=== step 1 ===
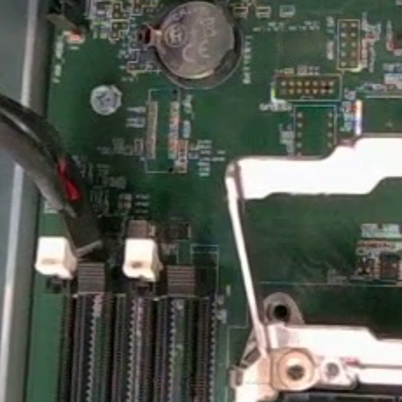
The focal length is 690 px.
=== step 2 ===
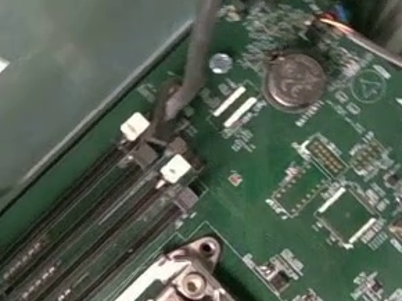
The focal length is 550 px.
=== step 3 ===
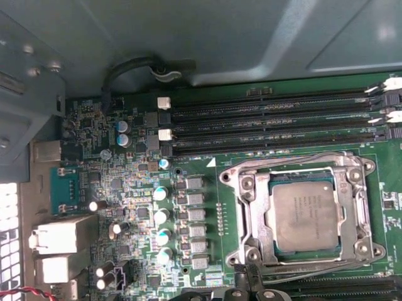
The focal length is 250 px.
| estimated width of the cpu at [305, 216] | 43 millimeters. |
